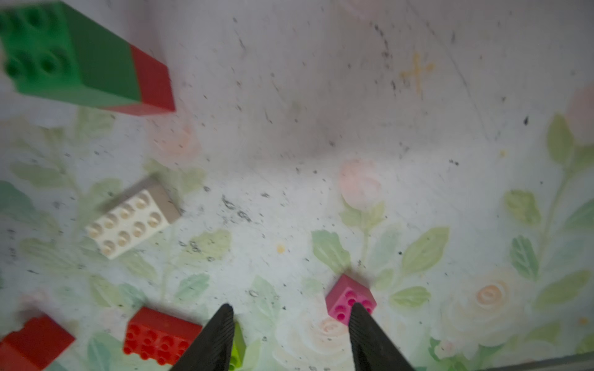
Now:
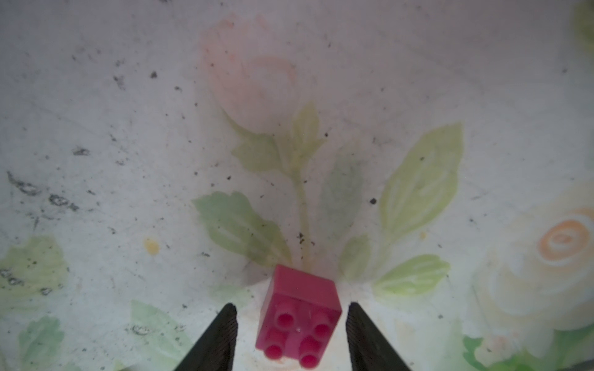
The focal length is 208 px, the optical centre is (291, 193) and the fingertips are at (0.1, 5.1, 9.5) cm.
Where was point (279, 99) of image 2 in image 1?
[369, 196]
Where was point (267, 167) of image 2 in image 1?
[353, 224]
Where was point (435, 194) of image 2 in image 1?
[430, 257]
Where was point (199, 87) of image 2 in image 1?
[334, 182]
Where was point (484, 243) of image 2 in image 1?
[450, 287]
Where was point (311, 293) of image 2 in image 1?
[362, 292]
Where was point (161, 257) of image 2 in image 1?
[283, 255]
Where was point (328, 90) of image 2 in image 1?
[392, 198]
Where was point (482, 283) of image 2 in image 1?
[445, 309]
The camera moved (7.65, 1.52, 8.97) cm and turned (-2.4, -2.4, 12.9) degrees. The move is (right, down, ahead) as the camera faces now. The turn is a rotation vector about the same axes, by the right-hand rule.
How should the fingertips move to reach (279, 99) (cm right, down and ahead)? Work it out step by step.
Match in image 1: (369, 196)
Lens distortion: small
Without the rotation = (369, 196) rotated by (2.4, 2.4, -12.9) degrees = (377, 169)
Disparity in x = 377 - 279 = 98 px
Pixels from centre = 377 - 291 = 86 px
Depth = (focal length · move right - pixels from centre · move ahead) / disparity = (208 · 7.65 - 86 · 8.97) / 98 = (1591.2 - 771.42) / 98 = 819.78 / 98 = 8.4 cm
Right of the camera ≈ -0.5 cm
Down from the camera ≈ -3.5 cm
From the fingertips = (right, down, depth) - fingertips = (-0.5, -3.5, 8.4) - (0.1, 5.1, 9.5) = (-0.6, -8.6, -1.1) cm
Between the fingers? no
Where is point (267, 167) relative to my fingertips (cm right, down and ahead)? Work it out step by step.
Match in image 1: (353, 224)
Lens distortion: small
Without the rotation = (353, 224) rotated by (2.4, 2.4, -12.9) degrees = (367, 200)
Disparity in x = 367 - 267 = 100 px
Pixels from centre = 367 - 291 = 76 px
Depth = (focal length · move right - pixels from centre · move ahead) / disparity = (208 · 7.65 - 76 · 8.97) / 100 = (1591.2 - 681.72) / 100 = 909.48 / 100 = 9.1 cm
Right of the camera = (x - centre x) · depth / focal length = (267 - 291) · 9.1 / 208 = -1.0 cm
Down from the camera = (y - centre y) · depth / focal length = (167 - 193) · 9.1 / 208 = -1.1 cm
From the fingertips = (right, down, depth) - fingertips = (-1.0, -1.1, 9.1) - (0.1, 5.1, 9.5) = (-1.1, -6.2, -0.4) cm
Between the fingers? no
